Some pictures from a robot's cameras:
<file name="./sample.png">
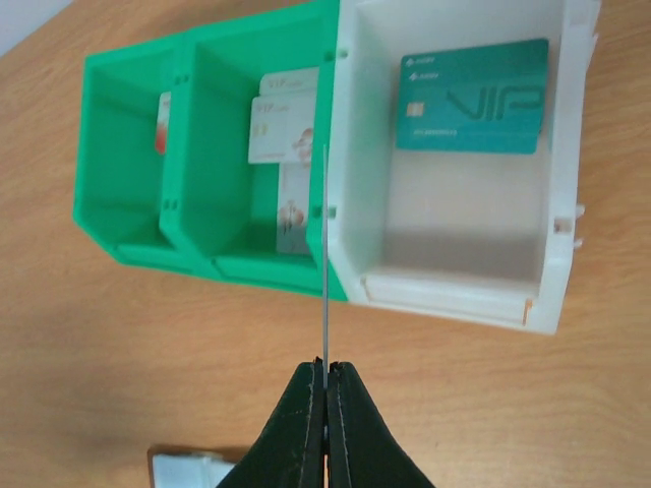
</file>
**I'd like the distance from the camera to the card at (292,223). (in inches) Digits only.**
12.6

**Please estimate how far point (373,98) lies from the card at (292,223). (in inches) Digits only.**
4.7

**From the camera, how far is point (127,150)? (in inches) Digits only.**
14.4

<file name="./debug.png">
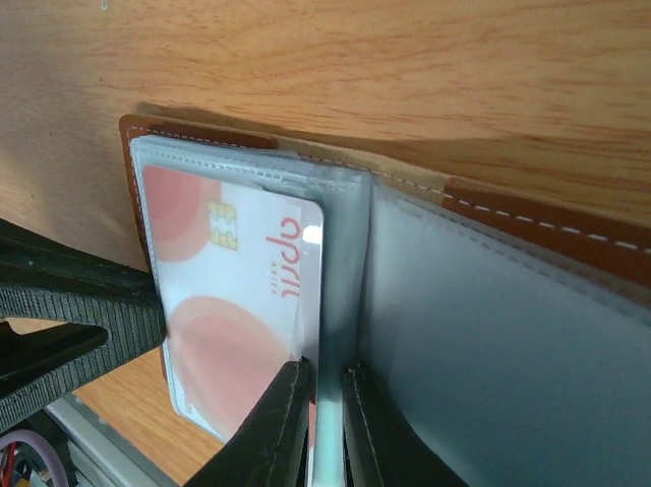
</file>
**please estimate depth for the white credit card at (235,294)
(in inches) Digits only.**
3.8

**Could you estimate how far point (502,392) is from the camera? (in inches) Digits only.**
2.9

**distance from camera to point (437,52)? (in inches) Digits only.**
2.7

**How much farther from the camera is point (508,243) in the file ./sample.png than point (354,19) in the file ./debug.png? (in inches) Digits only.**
6.9

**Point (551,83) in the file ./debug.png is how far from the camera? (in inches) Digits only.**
2.4

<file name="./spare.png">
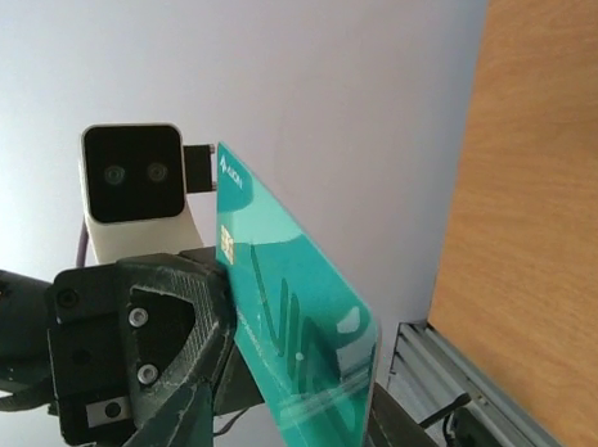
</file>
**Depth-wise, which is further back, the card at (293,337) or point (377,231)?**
point (377,231)

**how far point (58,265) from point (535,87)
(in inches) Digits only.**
23.8

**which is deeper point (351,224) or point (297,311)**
point (351,224)

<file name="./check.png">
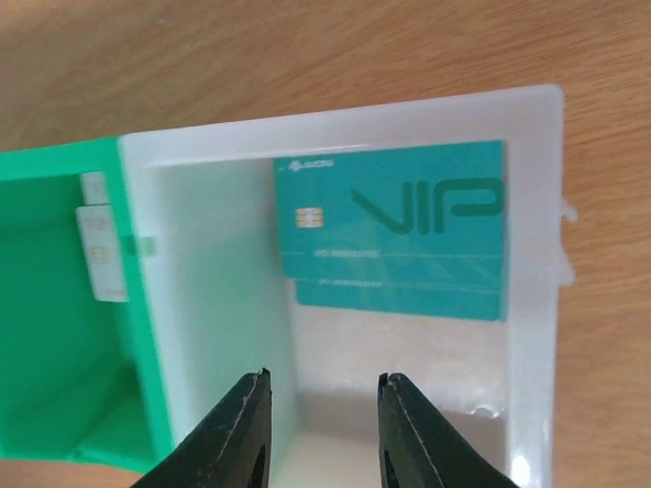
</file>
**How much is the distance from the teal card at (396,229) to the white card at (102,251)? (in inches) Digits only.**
6.4

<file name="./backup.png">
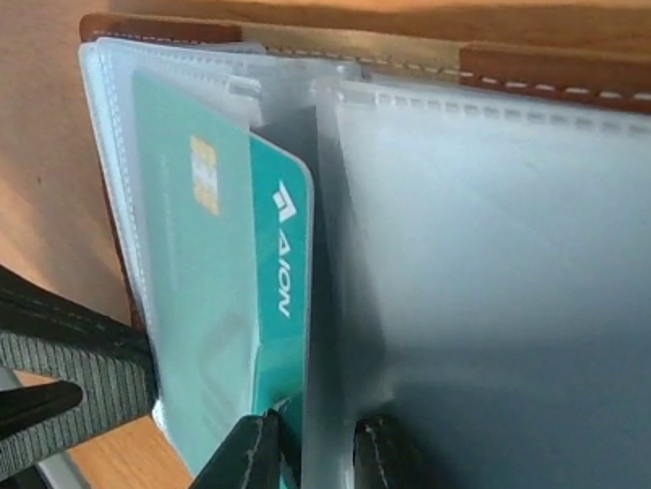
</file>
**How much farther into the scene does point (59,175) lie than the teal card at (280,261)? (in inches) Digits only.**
4.1

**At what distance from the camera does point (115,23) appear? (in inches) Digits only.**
5.3

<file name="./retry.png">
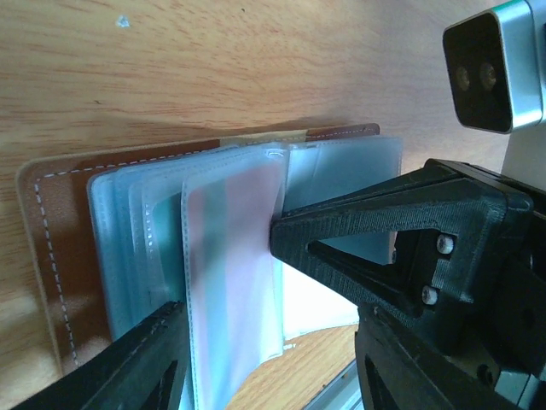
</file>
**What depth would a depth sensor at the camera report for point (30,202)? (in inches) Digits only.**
3.1

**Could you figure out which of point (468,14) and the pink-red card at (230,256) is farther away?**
point (468,14)

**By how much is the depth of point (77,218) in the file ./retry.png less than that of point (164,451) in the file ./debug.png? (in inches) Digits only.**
4.0

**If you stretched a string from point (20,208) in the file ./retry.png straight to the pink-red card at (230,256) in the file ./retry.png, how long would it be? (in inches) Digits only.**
2.4

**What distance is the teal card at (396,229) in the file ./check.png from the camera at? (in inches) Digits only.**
6.7

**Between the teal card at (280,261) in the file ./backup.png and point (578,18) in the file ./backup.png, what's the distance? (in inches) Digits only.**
1.9

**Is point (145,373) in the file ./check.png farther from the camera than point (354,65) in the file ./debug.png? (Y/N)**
Y

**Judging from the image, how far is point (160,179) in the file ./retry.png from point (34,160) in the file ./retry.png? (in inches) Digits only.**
1.1

